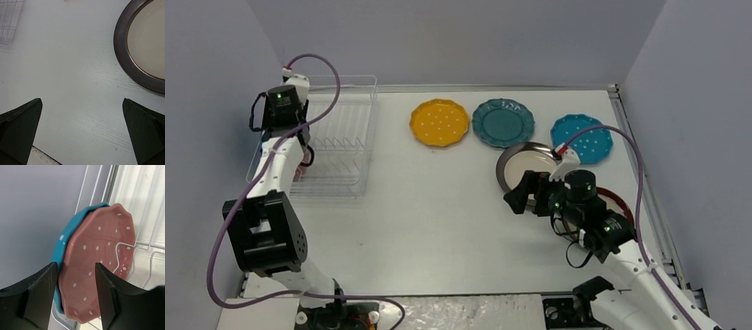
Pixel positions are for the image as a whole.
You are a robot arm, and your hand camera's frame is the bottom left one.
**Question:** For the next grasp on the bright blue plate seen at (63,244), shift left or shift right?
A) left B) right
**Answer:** A

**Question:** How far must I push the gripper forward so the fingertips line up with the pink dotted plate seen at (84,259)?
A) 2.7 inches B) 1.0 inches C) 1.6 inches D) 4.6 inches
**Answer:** B

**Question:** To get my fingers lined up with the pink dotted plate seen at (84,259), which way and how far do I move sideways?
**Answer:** 0.4 inches right

